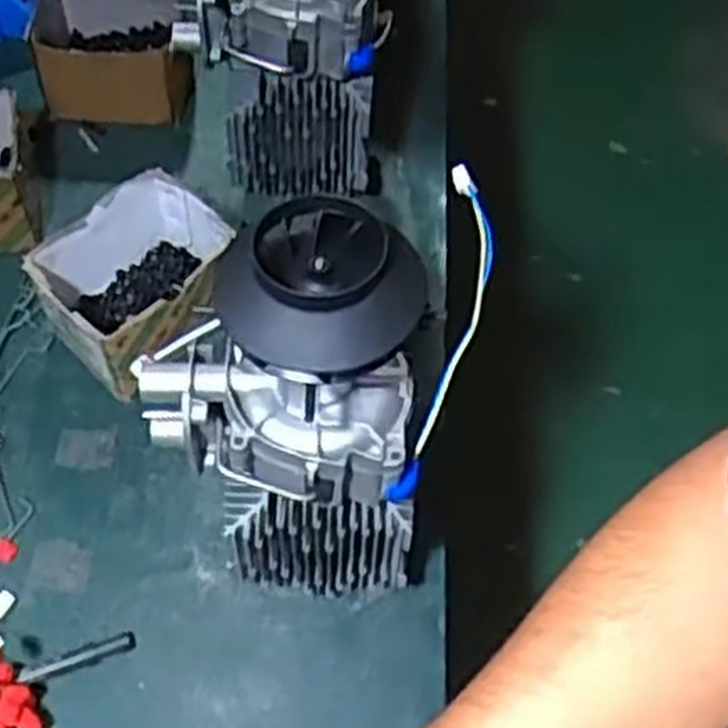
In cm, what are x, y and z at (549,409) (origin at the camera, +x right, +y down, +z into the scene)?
(30.6, 7.5, 172.6)

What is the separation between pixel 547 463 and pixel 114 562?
1.063m

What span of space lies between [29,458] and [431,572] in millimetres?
327

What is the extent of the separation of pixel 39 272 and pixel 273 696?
36.0 cm

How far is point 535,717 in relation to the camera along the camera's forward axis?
40.1 centimetres

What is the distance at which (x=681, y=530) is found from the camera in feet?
1.334

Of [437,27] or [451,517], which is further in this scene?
[451,517]

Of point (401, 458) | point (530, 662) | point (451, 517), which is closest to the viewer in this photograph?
point (530, 662)

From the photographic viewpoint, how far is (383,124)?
100.1 centimetres

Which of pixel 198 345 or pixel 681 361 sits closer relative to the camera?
pixel 198 345

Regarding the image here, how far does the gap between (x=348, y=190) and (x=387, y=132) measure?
12.5 centimetres

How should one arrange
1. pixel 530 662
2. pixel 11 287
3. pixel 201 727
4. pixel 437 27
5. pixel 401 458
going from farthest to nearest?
pixel 437 27 > pixel 11 287 > pixel 201 727 > pixel 401 458 > pixel 530 662

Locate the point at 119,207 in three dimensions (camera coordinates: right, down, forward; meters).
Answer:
(-0.200, -0.129, 0.831)

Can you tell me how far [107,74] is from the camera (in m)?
0.923

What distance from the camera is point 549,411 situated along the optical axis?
5.662 ft

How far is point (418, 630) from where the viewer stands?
75.0 cm

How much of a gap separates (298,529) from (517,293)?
1.260m

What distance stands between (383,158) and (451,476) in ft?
2.616

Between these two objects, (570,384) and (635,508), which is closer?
(635,508)

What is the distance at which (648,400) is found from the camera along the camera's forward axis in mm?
1731

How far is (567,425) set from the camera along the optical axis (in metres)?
1.727

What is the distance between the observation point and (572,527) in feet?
5.590

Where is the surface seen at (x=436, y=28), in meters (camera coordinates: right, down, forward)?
(0.079, -0.371, 1.139)
